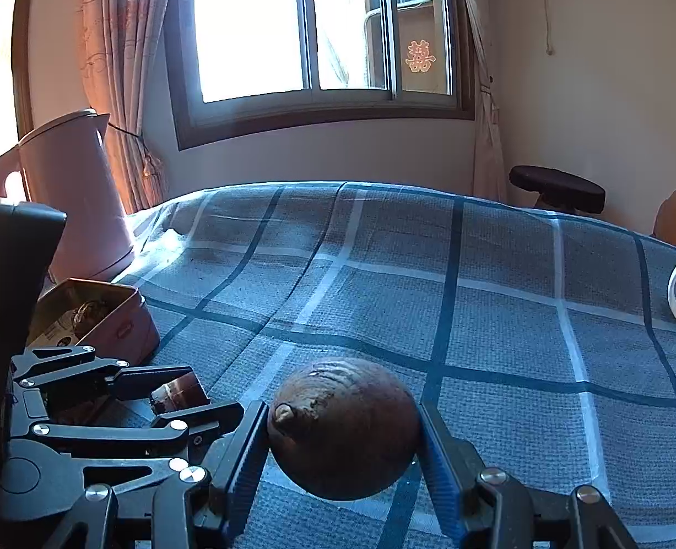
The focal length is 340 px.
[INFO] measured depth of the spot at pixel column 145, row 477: 8 cm.
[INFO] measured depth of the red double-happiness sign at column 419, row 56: 168 cm.
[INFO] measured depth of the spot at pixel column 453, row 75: 181 cm.
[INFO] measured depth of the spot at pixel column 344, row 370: 10 cm.
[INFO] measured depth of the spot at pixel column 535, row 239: 28 cm.
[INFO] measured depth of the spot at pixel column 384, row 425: 9 cm.
